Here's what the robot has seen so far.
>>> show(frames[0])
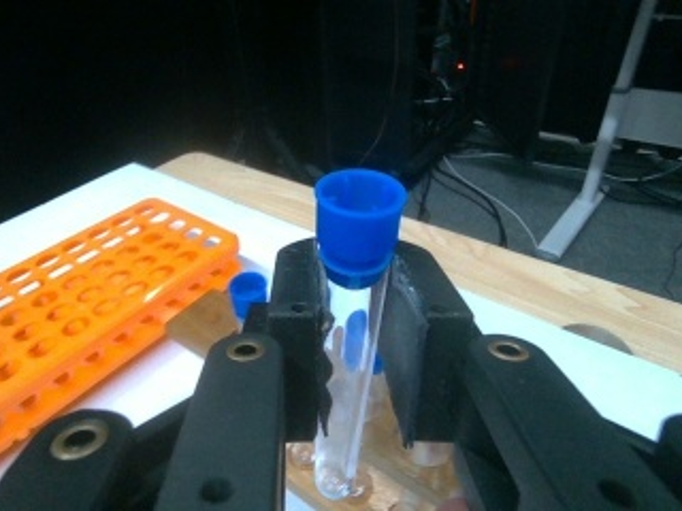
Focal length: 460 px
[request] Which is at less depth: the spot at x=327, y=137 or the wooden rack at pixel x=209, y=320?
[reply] the wooden rack at pixel x=209, y=320
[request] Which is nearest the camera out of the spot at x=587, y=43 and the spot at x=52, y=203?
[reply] the spot at x=52, y=203
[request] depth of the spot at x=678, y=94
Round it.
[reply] 134cm
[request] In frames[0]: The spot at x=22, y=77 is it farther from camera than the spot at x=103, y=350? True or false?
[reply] true
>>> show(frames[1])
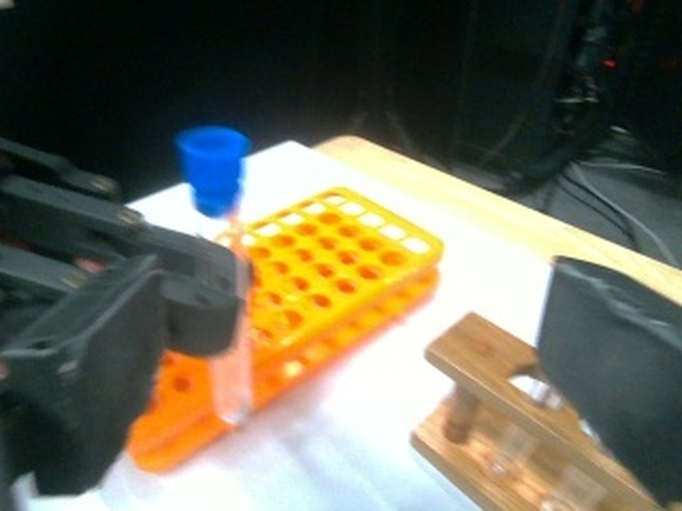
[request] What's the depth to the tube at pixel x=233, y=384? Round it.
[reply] 15cm
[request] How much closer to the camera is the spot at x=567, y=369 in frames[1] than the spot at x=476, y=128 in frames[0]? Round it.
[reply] 206cm
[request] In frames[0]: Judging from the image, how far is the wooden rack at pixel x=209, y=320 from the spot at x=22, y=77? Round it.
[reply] 112cm
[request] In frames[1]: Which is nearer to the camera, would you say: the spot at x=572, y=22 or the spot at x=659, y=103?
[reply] the spot at x=572, y=22
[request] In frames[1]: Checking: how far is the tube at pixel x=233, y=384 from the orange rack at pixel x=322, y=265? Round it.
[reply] 17cm
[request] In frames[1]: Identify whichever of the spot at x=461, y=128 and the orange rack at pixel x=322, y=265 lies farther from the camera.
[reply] the spot at x=461, y=128
